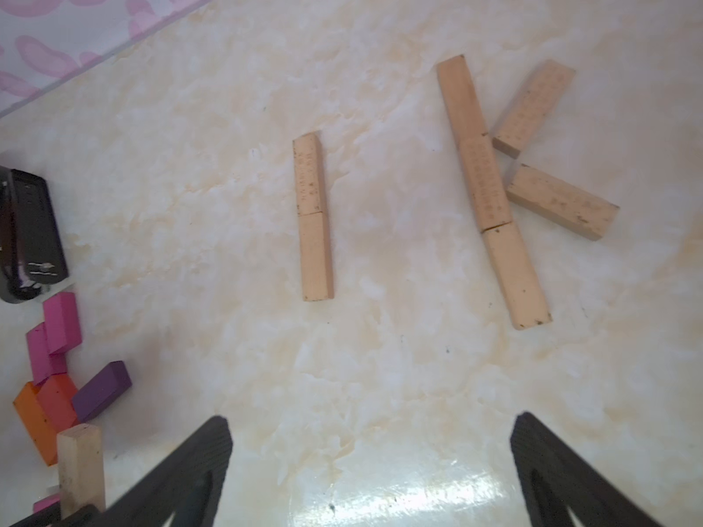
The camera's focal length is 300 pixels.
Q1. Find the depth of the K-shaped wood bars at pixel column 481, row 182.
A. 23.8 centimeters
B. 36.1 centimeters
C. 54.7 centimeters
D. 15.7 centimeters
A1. A

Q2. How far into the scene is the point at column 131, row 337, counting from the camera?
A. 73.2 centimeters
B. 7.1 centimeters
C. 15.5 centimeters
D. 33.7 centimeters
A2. D

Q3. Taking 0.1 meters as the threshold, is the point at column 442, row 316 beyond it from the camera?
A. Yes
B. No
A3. A

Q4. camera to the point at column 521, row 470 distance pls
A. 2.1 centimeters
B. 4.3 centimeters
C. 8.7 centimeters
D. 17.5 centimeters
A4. C

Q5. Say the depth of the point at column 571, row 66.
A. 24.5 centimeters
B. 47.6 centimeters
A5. A

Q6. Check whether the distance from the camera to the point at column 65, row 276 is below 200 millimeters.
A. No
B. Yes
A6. A

